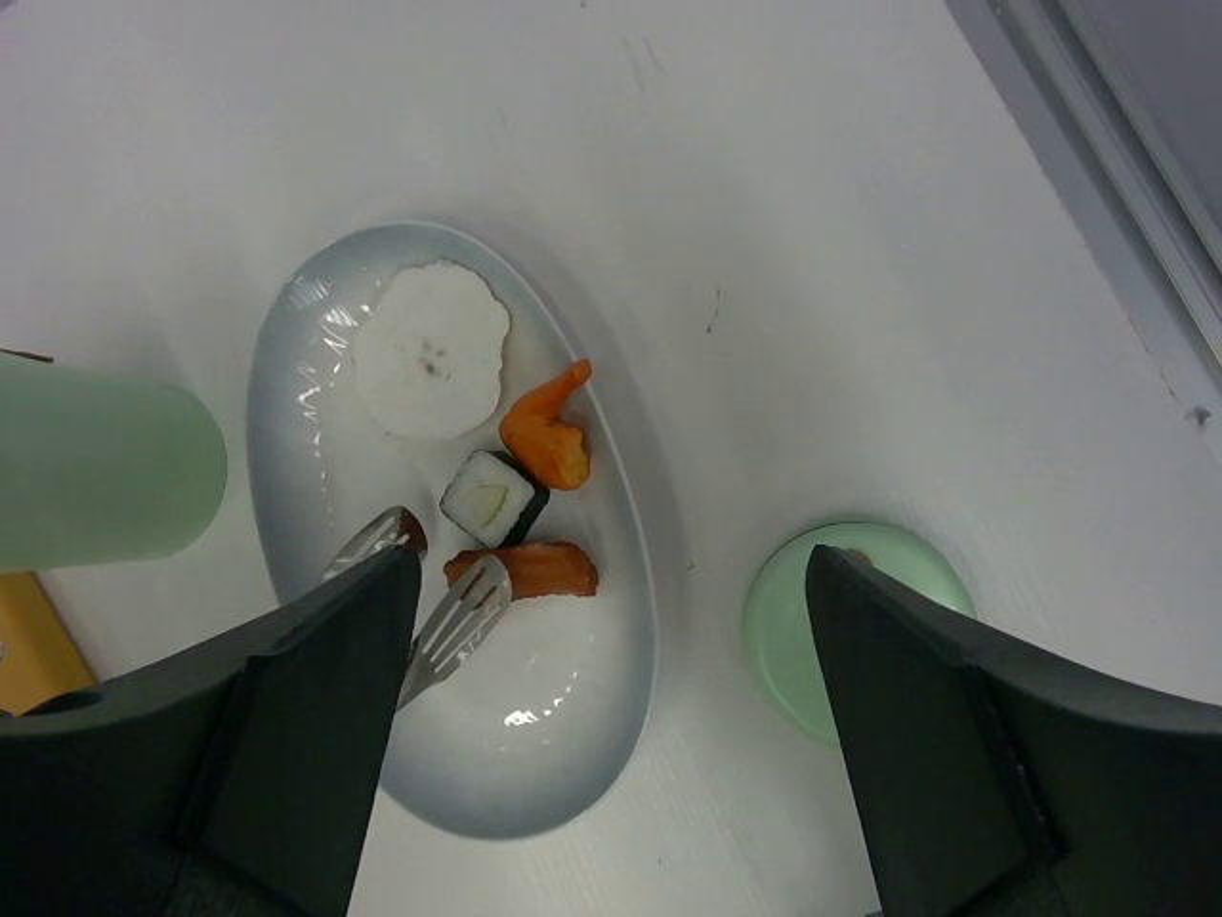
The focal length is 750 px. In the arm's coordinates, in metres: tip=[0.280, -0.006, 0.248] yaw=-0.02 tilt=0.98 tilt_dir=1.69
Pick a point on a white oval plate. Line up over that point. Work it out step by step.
White oval plate: at (510, 746)
Spot straight below the gripper: (713, 546)
Error right in the image ≈ -0.106 m
Error up in the image ≈ -0.101 m
Image right, in the arm's axes = (cos(yaw), sin(yaw)) = (cos(-0.02), sin(-0.02)) = (1.000, -0.020)
Image up, in the arm's axes = (-sin(yaw), cos(yaw)) = (0.020, 1.000)
Move = error right × image right + error up × image up = -0.106 × (1.000, -0.020) + (-0.101) × (0.020, 1.000) = (-0.108, -0.099) m
Target = tip + move = (0.280, -0.006) + (-0.108, -0.099) = (0.172, -0.105) m
Distance to move = √((-0.108)² + (-0.099)²) = 0.147 m
Already lined up (within 0.02 m)? 0.147 ≥ 0.02, so no
